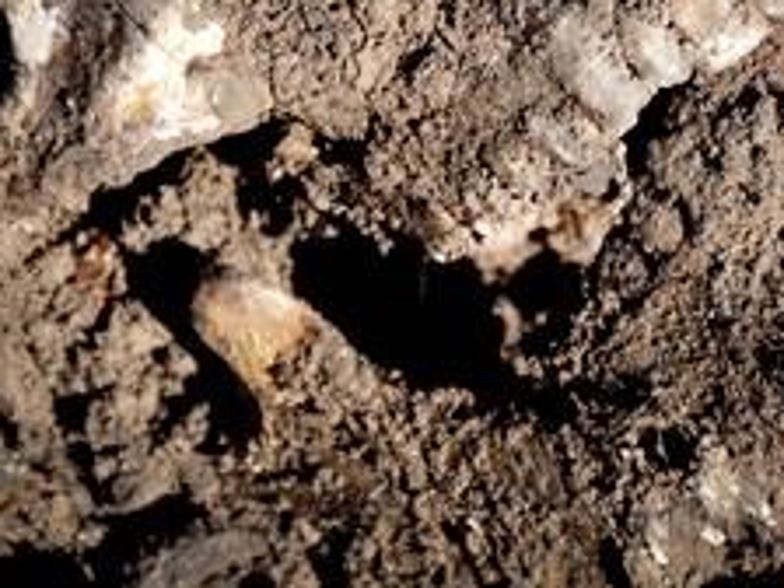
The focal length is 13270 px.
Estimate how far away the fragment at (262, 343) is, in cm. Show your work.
Edges: (199, 284), (298, 353)
Physical size ≈ 1.8 cm
Size in pixels = sqrt((298 - 199)^2 + (353 - 284)^2) = 121 px
Distance from the camera = focal length * physical size / size in pixels = 13270 * 1.8 / 121 = 197.4 cm
